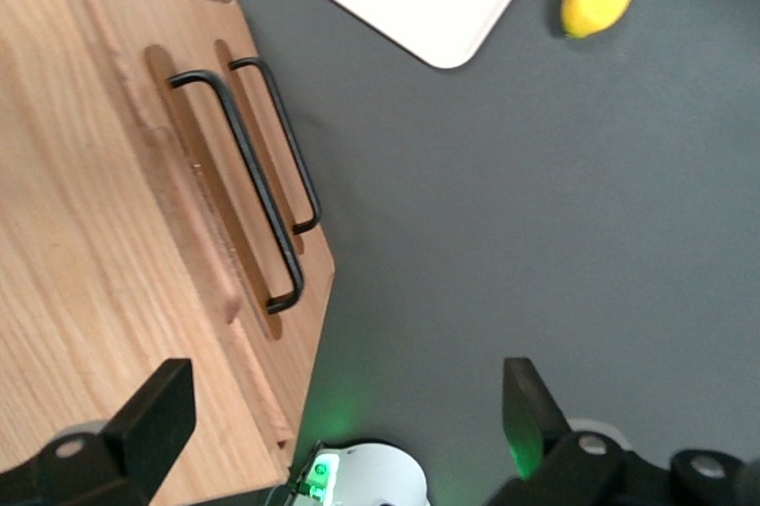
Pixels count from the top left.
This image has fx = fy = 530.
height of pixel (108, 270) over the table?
337 mm.
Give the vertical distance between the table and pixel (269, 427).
328 mm.
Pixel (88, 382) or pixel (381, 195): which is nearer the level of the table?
Pixel (381, 195).
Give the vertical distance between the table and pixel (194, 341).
337 mm.
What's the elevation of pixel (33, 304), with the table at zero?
338 mm.
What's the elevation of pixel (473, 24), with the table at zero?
0 mm.
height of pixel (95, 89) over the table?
337 mm.
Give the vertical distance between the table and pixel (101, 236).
337 mm.
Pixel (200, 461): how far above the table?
338 mm.
